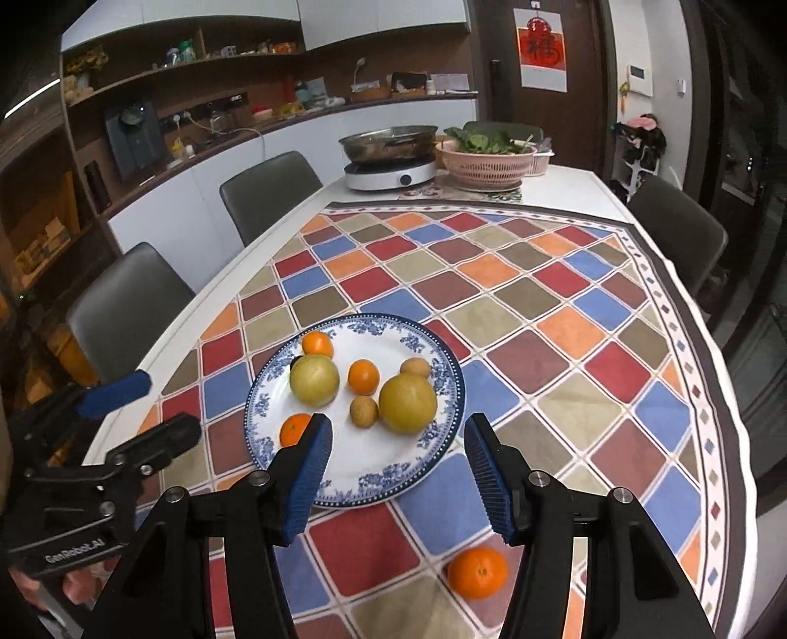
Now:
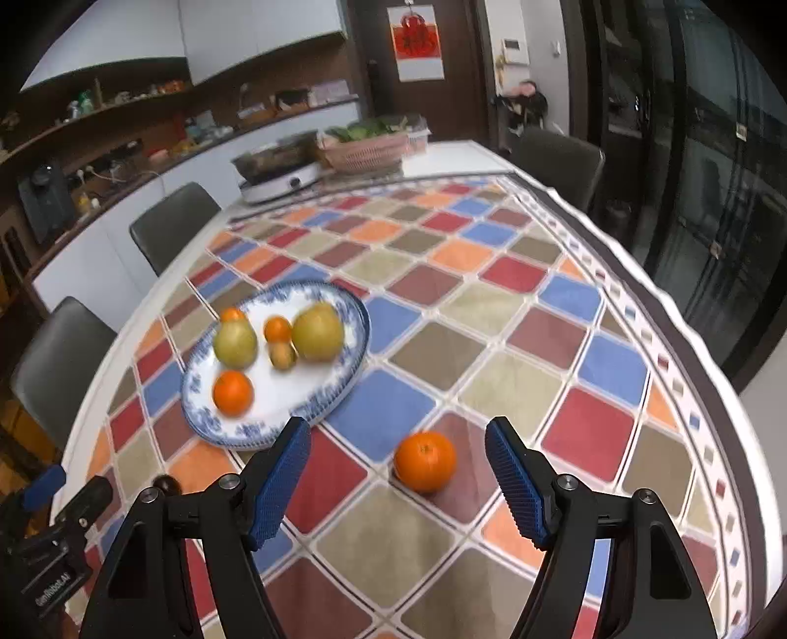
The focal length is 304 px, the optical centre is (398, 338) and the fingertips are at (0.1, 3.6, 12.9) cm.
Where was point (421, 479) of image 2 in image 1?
[468, 589]
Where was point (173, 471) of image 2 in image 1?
[220, 487]
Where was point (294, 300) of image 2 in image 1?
[388, 338]
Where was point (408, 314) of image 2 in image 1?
[505, 396]
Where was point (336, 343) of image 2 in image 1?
[425, 420]
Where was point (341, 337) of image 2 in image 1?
[431, 413]
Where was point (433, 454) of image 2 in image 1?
[488, 577]
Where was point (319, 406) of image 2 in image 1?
[392, 485]
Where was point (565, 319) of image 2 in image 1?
[651, 442]
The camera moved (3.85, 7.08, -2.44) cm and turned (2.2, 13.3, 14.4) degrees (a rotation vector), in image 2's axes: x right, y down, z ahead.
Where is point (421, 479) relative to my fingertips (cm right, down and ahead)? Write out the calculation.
Match in image 1: (468, 589)
Lens distortion: too large to triangulate
Estimated depth: about 17.0 cm
Right of the camera: about 1.4 cm
Down from the camera: about 8.5 cm
Offset = (right, down, depth) - fingertips = (1.4, 8.5, 17.0) - (0.1, 3.6, 12.9) = (1.3, 4.9, 4.1) cm
Is that point where the fingertips would close? no
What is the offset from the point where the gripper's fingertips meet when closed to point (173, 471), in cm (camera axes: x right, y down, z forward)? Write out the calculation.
Match in image 1: (220, 487)
Lens distortion: too large to triangulate
Estimated depth: about 21.0 cm
Right of the camera: about -21.5 cm
Down from the camera: about 12.7 cm
Offset = (right, down, depth) - fingertips = (-21.5, 12.7, 21.0) - (0.1, 3.6, 12.9) = (-21.6, 9.1, 8.1) cm
Is that point where the fingertips would close? no
